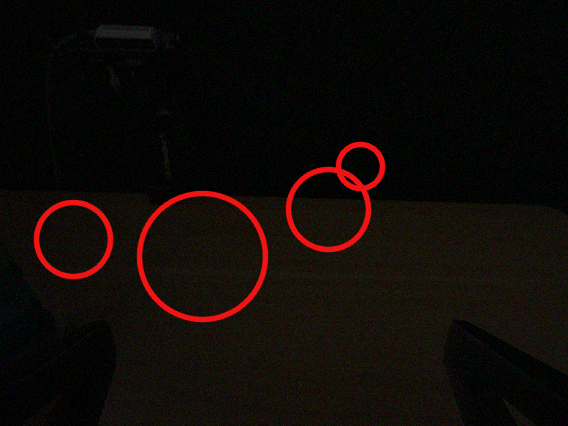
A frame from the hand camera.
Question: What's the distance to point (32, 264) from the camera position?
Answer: approx. 44.6 cm

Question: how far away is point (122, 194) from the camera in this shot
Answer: approx. 65.2 cm

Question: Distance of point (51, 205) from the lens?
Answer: approx. 60.4 cm

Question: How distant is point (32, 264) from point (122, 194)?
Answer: approx. 23.2 cm

